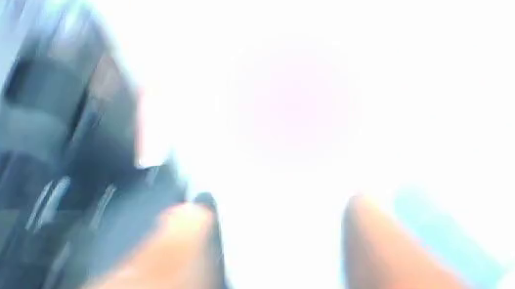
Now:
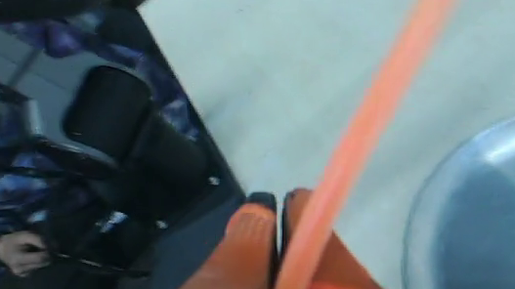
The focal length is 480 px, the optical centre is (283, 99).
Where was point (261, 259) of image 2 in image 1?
on the gripper
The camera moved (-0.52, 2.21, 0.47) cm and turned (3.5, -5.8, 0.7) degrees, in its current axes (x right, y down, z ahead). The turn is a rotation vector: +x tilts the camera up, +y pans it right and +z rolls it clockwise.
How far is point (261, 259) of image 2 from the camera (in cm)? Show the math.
Same point in image 1: it moves with the camera, so can't triangulate
Depth by eye ≈ 8.4 cm
